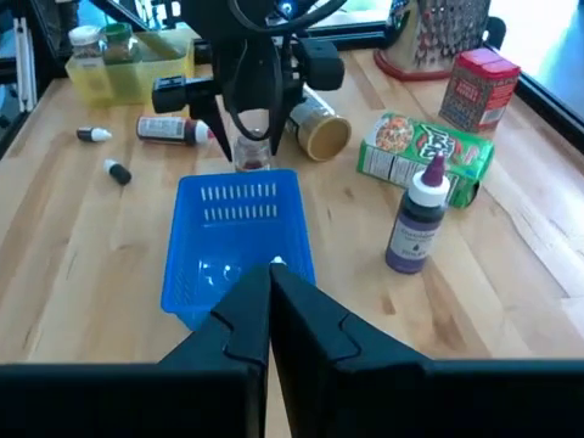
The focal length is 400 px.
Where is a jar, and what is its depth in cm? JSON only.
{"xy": [122, 52], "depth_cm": 56.8}
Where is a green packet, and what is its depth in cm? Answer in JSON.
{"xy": [403, 144], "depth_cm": 42.3}
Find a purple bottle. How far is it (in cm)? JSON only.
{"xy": [422, 206], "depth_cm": 30.1}
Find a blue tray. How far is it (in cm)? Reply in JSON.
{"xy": [237, 220], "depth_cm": 41.3}
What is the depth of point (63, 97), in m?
0.658
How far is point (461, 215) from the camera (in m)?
0.399
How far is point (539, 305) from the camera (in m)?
0.321
